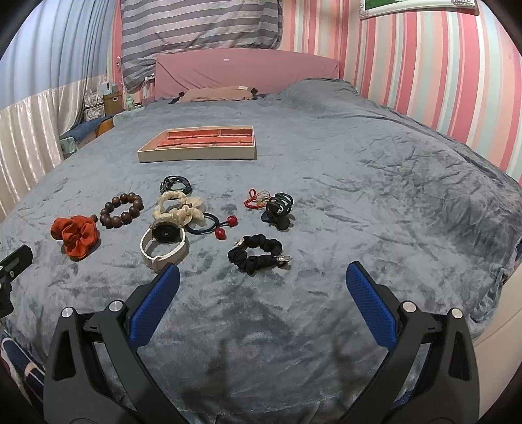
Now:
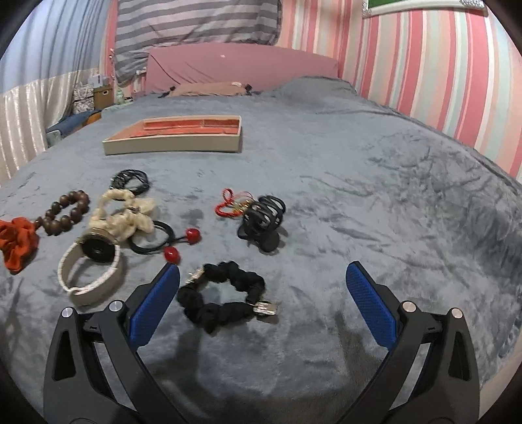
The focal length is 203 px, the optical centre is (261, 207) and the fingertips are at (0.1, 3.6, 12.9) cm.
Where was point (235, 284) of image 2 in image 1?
[263, 248]
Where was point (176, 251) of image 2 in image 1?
[223, 231]
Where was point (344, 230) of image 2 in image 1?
[335, 216]
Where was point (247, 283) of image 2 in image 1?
[271, 246]
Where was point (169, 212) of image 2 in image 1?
[211, 206]
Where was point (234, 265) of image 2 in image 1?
[262, 236]
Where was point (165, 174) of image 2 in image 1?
[202, 179]
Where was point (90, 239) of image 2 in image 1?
[161, 225]
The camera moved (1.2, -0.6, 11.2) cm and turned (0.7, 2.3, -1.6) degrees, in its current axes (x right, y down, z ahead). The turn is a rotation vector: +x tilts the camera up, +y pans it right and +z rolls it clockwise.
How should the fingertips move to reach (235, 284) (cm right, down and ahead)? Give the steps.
Match in image 1: (263, 248)
Lens distortion: too large to triangulate
Estimated depth ≈ 16.0 cm
Right of the camera ≈ -2.2 cm
Down from the camera ≈ 6.4 cm
Offset = (right, down, depth) − fingertips = (-2.2, 6.4, 16.0) − (0.1, 3.6, 12.9) = (-2.3, 2.8, 3.1) cm
If I closed now, would that point be between the fingertips? no
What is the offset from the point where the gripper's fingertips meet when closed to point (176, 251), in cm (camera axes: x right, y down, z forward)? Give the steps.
Match in image 1: (223, 231)
Lens distortion: too large to triangulate
Estimated depth ≈ 17.5 cm
Right of the camera ≈ -7.9 cm
Down from the camera ≈ 4.1 cm
Offset = (right, down, depth) − fingertips = (-7.9, 4.1, 17.5) − (0.1, 3.6, 12.9) = (-8.0, 0.5, 4.6) cm
If I closed now, would that point be between the fingertips? no
